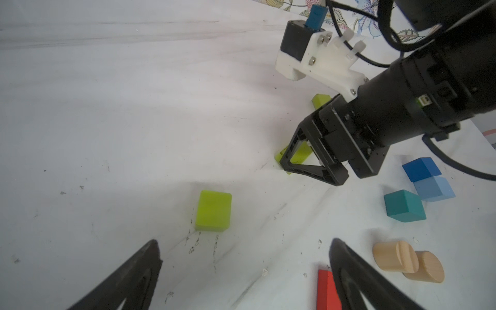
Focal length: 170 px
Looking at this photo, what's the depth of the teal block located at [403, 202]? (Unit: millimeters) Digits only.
237
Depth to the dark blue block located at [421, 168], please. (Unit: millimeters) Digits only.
288
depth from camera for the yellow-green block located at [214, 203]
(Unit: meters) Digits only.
0.161
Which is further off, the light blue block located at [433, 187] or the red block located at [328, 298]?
light blue block
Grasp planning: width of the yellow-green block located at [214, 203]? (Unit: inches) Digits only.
1.2
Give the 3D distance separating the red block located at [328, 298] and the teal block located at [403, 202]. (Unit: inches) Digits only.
6.6
